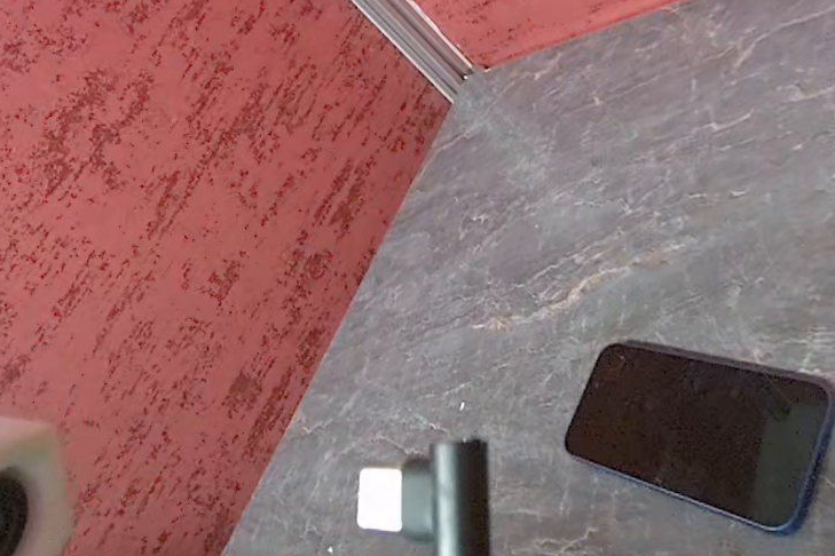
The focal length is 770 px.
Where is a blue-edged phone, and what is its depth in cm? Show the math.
Pixel: (716, 429)
Edge pixels: (679, 495), (724, 361)
Apparent size = √((724 − 679)² + (495 − 361)²) = 141 px
Real size ≈ 7.0 cm
Depth = focal length × real size ÷ apparent size = 770 × 7.0 ÷ 141 = 38.2 cm
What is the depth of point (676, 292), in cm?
47.9
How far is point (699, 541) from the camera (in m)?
0.38
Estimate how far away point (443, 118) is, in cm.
94.2
